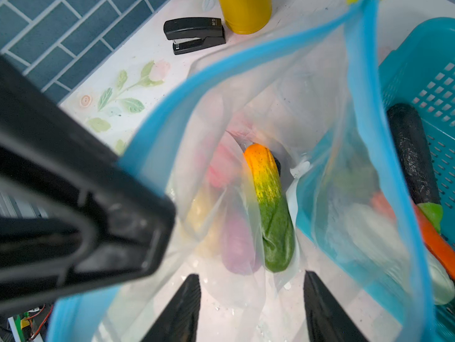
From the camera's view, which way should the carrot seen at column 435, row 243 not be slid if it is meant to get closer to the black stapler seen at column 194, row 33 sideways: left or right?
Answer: right
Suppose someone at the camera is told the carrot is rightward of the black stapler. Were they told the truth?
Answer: yes
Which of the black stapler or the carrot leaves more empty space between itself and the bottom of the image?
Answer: the black stapler
